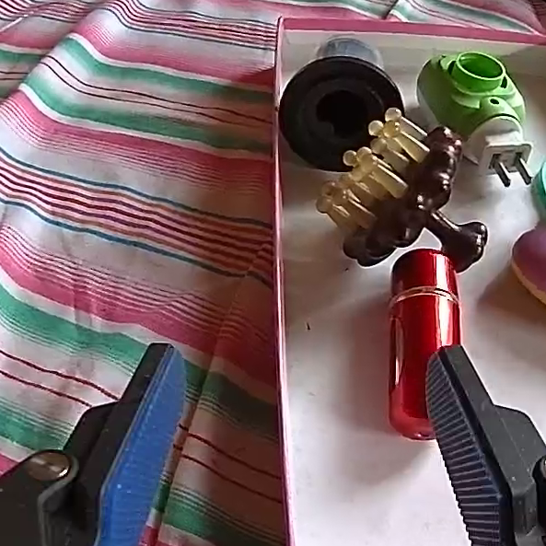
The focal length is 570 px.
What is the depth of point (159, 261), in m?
0.238
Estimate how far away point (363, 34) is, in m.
0.339
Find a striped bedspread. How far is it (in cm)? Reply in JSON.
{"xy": [23, 114], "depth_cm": 29.7}
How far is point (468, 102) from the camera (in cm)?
27.1
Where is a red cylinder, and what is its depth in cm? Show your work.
Position in the image: (423, 284)
Opposite edges: (390, 344), (452, 345)
Apparent span = sqrt((452 - 390)**2 + (345 - 344)**2) = 62 px
Physical span ~ 2.2 cm
Depth = focal length * physical span / apparent span = 570 * 2.2 / 62 = 20.2 cm
